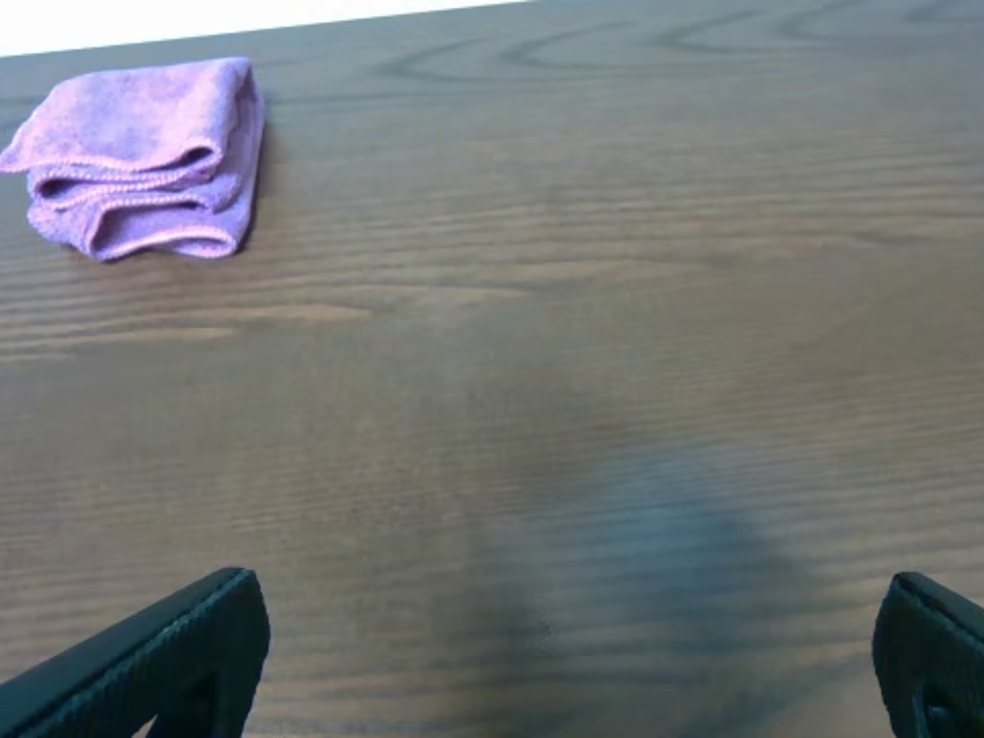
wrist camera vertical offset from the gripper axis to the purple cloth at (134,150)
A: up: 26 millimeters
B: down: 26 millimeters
A
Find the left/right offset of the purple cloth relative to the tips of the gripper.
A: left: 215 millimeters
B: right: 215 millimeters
A
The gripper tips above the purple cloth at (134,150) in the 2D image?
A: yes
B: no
B
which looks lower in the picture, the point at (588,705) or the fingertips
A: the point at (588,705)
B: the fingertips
A
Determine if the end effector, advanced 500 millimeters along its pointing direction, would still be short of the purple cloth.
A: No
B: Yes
A
